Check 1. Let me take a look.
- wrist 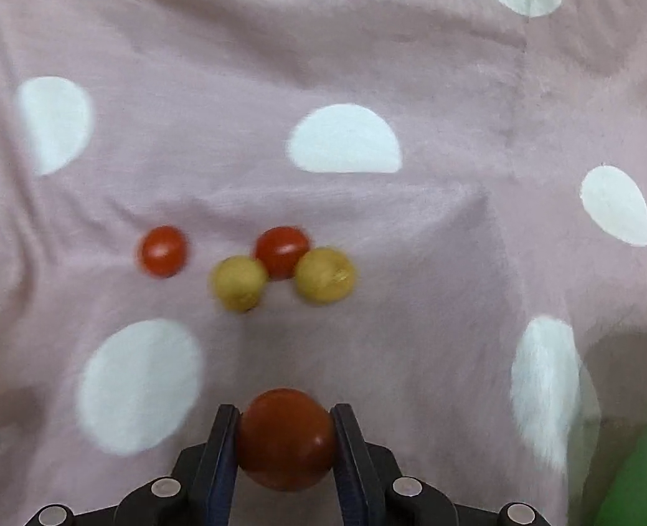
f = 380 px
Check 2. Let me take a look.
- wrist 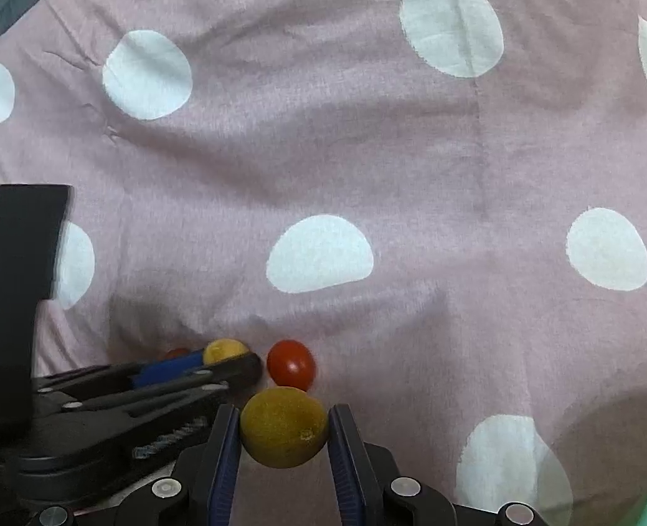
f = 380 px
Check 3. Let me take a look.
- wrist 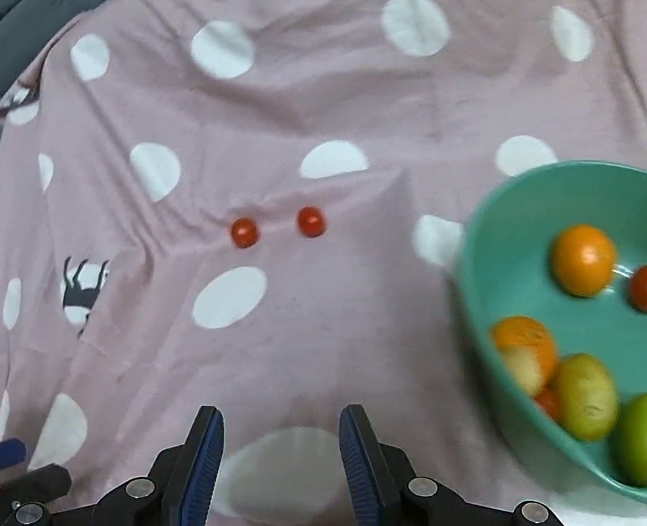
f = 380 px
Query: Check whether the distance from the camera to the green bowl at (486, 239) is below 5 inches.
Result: No
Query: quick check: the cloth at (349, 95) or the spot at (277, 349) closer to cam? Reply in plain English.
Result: The spot at (277, 349) is nearer the lens.
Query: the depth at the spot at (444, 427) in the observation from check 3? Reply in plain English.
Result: About 6.1 inches from the camera.
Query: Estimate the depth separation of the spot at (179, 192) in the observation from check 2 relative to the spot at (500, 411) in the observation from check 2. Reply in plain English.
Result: The spot at (179, 192) in the observation from check 2 is farther by 5.2 inches.
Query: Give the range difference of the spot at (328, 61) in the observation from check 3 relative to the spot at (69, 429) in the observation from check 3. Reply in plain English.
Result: Around 5.4 inches, I think.
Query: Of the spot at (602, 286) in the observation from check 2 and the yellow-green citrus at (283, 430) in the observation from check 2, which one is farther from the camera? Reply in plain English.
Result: The spot at (602, 286) in the observation from check 2 lies farther out.
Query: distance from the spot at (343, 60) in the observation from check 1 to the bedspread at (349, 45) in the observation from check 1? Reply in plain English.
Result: It's about 0.4 inches.
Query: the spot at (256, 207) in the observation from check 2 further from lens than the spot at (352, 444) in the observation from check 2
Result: Yes
